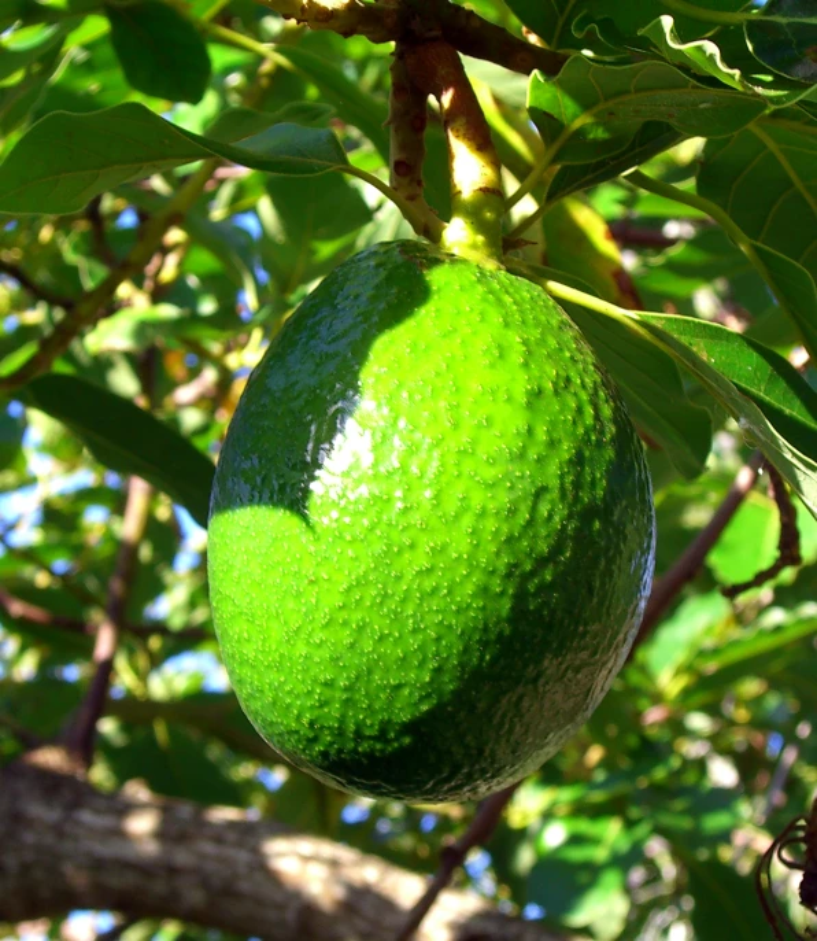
How far into the scene is the fruit stem at (464, 152), counting from the camera? It's 15.1 in away.
What's the depth to the green leaf at (627, 106)? It's roughly 14.6 in from the lens.
Depth of the green avocado at (427, 530) from the viewer? It's 13.2 in away.
Find the depth of pixel (409, 665). About 13.3 in from the camera.
